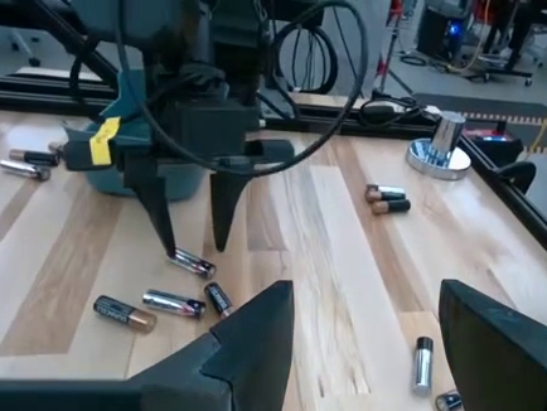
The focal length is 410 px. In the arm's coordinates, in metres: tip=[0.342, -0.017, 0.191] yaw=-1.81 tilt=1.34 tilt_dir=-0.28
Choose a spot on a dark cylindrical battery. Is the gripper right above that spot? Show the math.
Dark cylindrical battery: pixel (109, 306)
Where the gripper would land: below the image
Error right in the image ≈ -0.157 m
Error up in the image ≈ 0.148 m
Image right, in the arm's axes = (cos(yaw), sin(yaw)) = (cos(-1.81), sin(-1.81)) = (-0.237, -0.972)
Image up, in the arm's axes = (-sin(yaw), cos(yaw)) = (0.972, -0.237)
Move = error right * image right + error up * image up = -0.157 * (-0.237, -0.972) + 0.148 * (0.972, -0.237) = (0.181, 0.118) m
Goal = tip + move = (0.342, -0.017) + (0.181, 0.118) = (0.523, 0.101) m
Length of the move = sqrt(0.181^2 + 0.118^2) = 0.216 m
Lined up (within 0.02 m)? 0.216 >= 0.02, so no
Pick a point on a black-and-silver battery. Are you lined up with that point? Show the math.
Black-and-silver battery: pixel (187, 260)
Where the gripper would land: below the image
Error right in the image ≈ -0.115 m
Error up in the image ≈ 0.214 m
Image right, in the arm's axes = (cos(yaw), sin(yaw)) = (cos(-1.81), sin(-1.81)) = (-0.237, -0.972)
Image up, in the arm's axes = (-sin(yaw), cos(yaw)) = (0.972, -0.237)
Move = error right * image right + error up * image up = -0.115 * (-0.237, -0.972) + 0.214 * (0.972, -0.237) = (0.235, 0.061) m
Goal = tip + move = (0.342, -0.017) + (0.235, 0.061) = (0.577, 0.044) m
Length of the move = sqrt(0.235^2 + 0.061^2) = 0.243 m
Lined up (within 0.02 m)? 0.243 >= 0.02, so no
